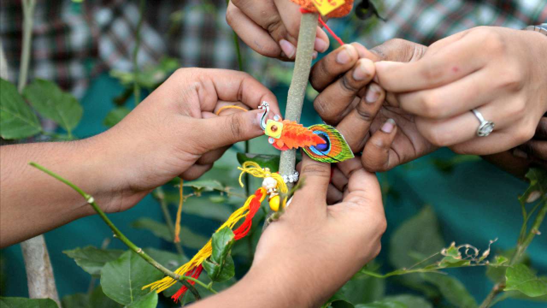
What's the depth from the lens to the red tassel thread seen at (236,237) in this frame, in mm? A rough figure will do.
approximately 401 millimetres
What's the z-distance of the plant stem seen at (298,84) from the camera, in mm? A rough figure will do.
approximately 384 millimetres
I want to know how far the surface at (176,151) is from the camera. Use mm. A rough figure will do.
approximately 427 millimetres
